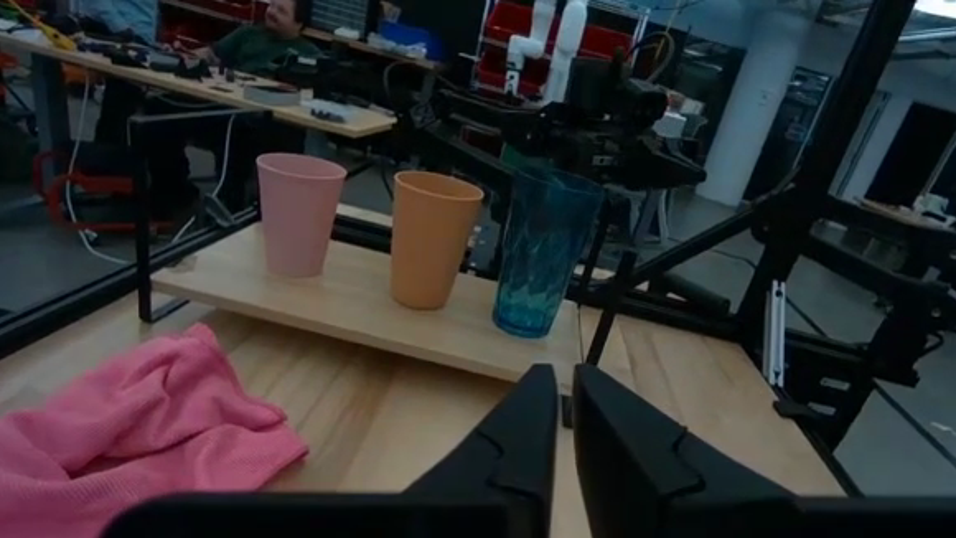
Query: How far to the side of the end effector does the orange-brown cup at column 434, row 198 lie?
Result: Left 92 millimeters.
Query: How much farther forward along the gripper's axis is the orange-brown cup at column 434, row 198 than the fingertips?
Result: About 381 millimeters.
